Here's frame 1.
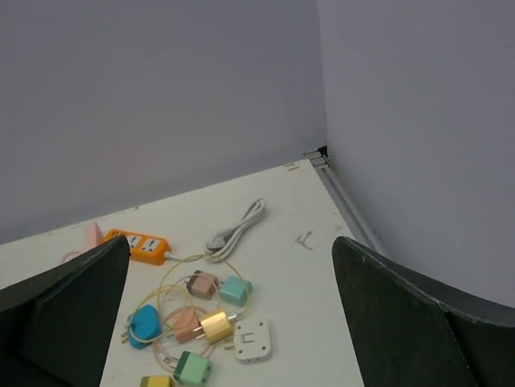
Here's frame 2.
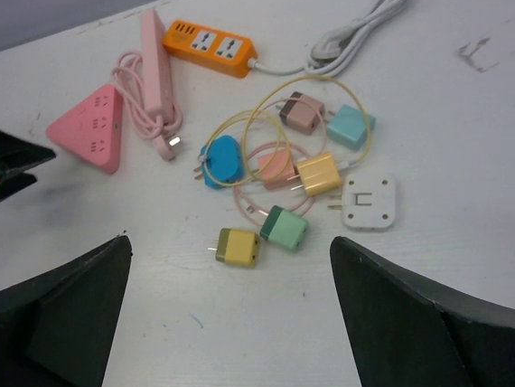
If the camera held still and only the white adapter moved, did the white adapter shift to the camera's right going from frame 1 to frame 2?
yes

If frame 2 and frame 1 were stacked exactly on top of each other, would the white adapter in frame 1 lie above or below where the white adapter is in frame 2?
below

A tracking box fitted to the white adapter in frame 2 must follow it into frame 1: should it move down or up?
down

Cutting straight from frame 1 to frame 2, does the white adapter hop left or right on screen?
right

